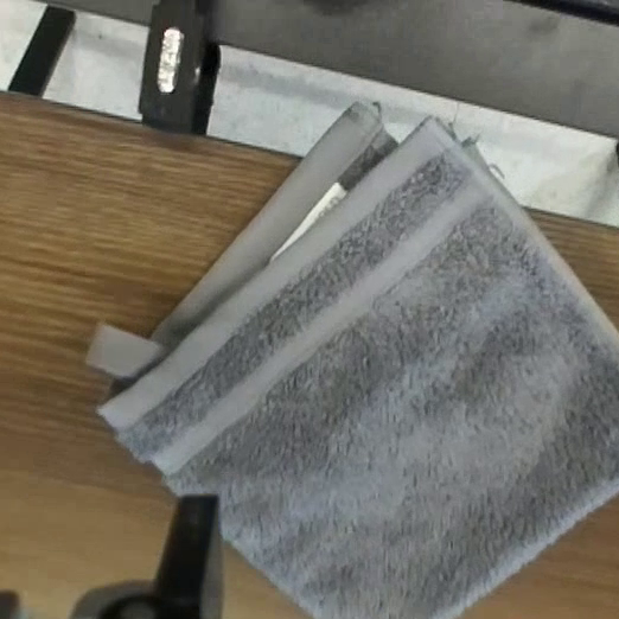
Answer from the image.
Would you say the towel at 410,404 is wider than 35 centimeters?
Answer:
Nope.
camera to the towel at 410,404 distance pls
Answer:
~33.7 centimeters.
